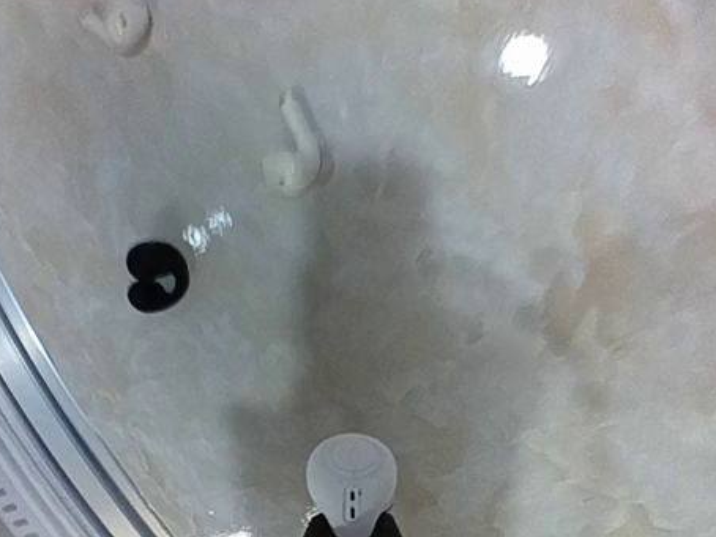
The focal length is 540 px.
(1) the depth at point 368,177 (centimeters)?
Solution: That's 16.9 centimeters.
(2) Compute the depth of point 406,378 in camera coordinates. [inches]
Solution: I'd estimate 7.3 inches.
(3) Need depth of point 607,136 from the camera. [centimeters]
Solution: Roughly 15.3 centimeters.
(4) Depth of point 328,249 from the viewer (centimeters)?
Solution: Depth: 17.8 centimeters.
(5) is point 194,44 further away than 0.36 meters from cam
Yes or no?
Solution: No
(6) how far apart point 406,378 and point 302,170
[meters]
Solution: The distance is about 0.079 meters.
